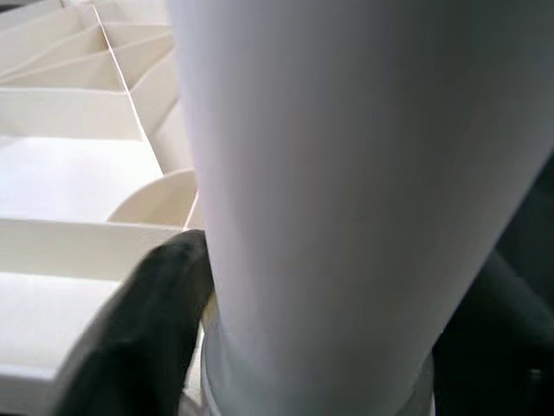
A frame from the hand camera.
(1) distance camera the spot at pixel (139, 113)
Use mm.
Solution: 236 millimeters
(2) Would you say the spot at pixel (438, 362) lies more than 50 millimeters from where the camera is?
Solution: Yes
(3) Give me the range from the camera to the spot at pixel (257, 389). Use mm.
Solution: 62 millimeters
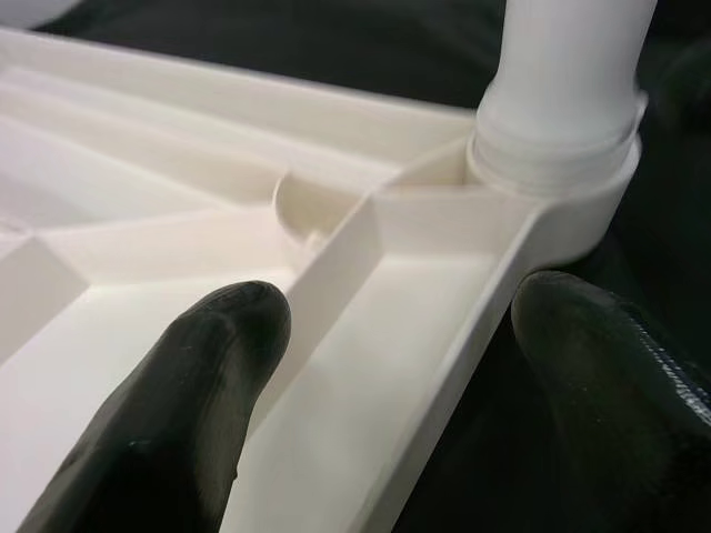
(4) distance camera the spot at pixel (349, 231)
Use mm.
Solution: 157 millimeters
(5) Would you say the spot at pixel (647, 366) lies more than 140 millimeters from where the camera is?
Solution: No
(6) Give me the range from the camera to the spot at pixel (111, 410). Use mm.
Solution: 58 millimeters
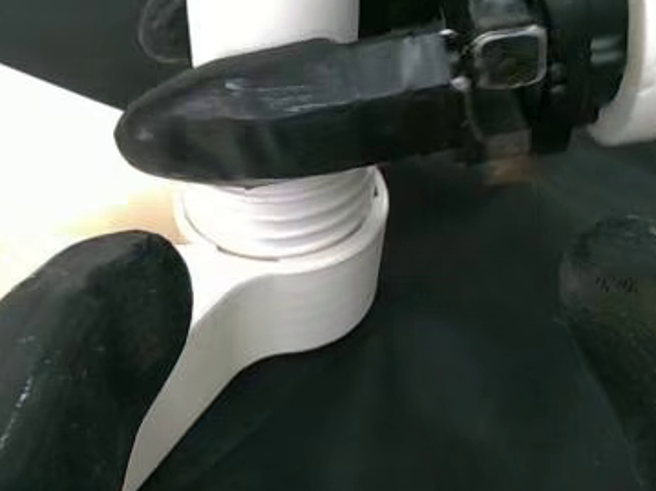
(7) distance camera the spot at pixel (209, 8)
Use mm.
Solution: 147 millimeters
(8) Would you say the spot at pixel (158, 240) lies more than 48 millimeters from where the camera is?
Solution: Yes
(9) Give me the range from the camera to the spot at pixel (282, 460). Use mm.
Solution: 184 millimeters
